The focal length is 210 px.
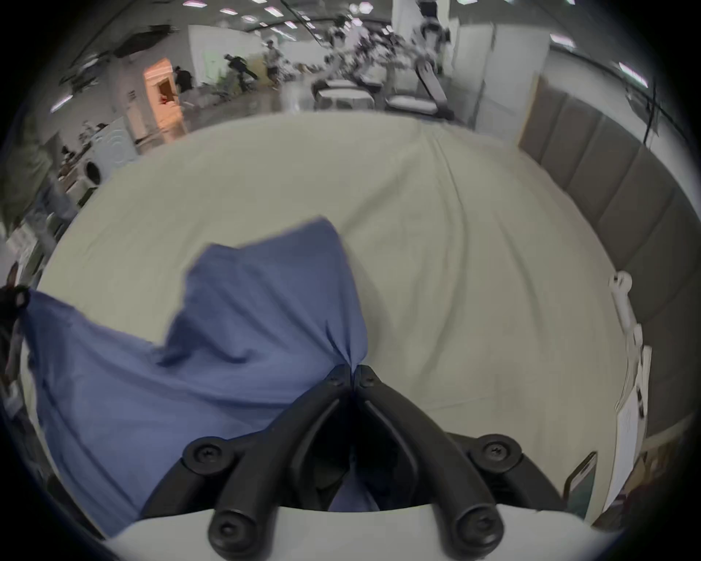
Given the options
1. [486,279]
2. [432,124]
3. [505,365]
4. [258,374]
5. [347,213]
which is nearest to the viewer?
[258,374]

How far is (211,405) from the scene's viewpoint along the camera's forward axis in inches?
4.22

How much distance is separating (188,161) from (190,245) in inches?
13.38

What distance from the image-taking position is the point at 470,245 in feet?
0.693

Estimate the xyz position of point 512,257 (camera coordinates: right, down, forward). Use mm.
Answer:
(202, -29, 207)

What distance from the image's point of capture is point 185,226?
0.697ft

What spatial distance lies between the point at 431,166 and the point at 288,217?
0.265 m

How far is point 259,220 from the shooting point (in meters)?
0.216

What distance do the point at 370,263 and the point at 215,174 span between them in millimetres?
317

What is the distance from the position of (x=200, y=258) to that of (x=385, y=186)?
9.55 inches

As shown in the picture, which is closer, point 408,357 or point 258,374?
point 258,374

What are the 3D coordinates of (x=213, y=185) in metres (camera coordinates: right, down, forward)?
(-0.220, -0.153, 0.263)

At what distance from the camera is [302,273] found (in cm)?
15.4

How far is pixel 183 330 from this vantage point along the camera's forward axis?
0.126 m

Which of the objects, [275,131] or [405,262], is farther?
[275,131]

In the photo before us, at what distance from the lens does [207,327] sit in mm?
130

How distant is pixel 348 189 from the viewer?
0.828 feet

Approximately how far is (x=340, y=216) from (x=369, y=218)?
0.108 ft

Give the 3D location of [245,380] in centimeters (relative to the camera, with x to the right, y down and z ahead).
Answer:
(-7.0, 6.7, 11.7)

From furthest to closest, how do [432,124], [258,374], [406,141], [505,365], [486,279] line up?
[432,124]
[406,141]
[486,279]
[505,365]
[258,374]

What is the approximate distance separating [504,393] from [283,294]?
0.654 feet

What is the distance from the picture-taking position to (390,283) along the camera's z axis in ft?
0.589
